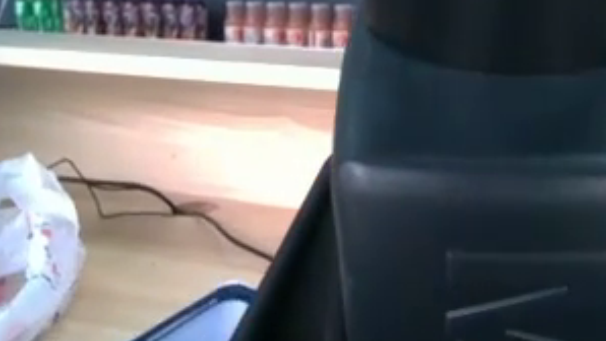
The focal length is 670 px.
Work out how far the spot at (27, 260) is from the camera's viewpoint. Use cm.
51.0 centimetres.

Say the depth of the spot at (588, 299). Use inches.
2.4 inches.

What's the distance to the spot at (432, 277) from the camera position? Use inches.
2.5 inches.

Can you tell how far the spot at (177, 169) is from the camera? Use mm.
799 millimetres.

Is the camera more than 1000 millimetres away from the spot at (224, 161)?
Nope.

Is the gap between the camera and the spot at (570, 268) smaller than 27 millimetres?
Nope.

